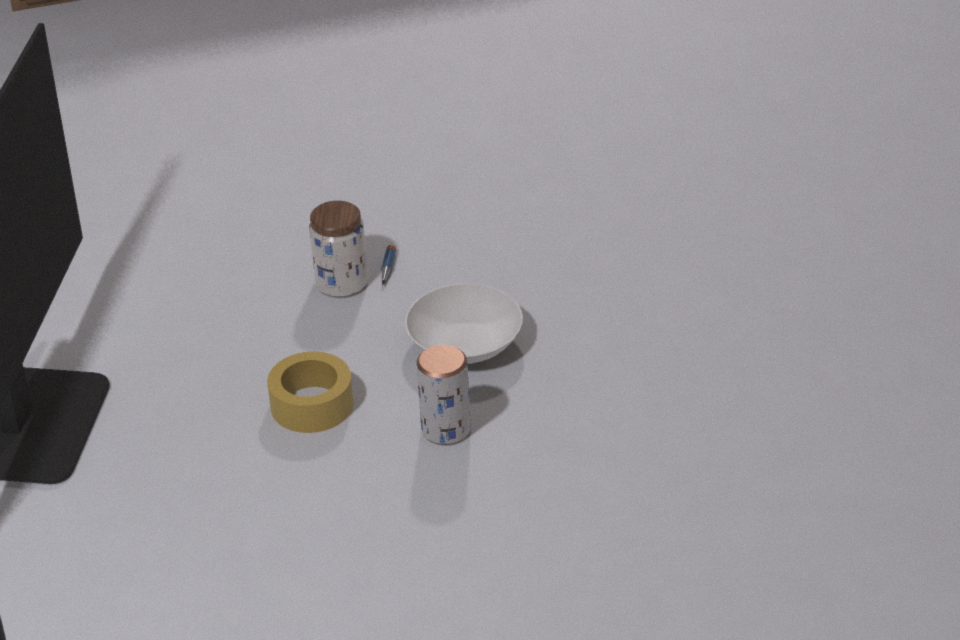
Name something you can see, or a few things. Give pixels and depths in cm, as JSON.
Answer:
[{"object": "jar", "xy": [338, 248], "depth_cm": 324.2}]

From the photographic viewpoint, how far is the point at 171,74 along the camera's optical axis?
12.407ft

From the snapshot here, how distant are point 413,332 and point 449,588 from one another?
47.1 cm

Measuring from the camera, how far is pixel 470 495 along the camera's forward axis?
2970 mm

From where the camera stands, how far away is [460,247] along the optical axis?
11.103 feet

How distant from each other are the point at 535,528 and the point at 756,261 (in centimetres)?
63.1

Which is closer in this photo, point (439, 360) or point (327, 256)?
point (439, 360)

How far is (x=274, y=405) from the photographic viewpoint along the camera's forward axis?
3.078 metres

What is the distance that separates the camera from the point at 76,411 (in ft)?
10.217

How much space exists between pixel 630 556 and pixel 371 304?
24.52 inches

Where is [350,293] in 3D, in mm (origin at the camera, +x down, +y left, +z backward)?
(-38, 184, -3296)

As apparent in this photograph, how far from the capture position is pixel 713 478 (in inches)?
117.22

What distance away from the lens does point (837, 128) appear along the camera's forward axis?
358.6cm

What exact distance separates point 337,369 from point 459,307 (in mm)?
233

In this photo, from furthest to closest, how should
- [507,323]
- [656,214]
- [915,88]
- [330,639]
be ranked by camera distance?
[915,88], [656,214], [507,323], [330,639]

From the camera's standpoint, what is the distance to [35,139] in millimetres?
3038

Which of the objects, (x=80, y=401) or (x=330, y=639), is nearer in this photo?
(x=330, y=639)

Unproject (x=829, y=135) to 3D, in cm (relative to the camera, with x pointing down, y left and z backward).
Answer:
(-28.5, -53.9, -357.2)
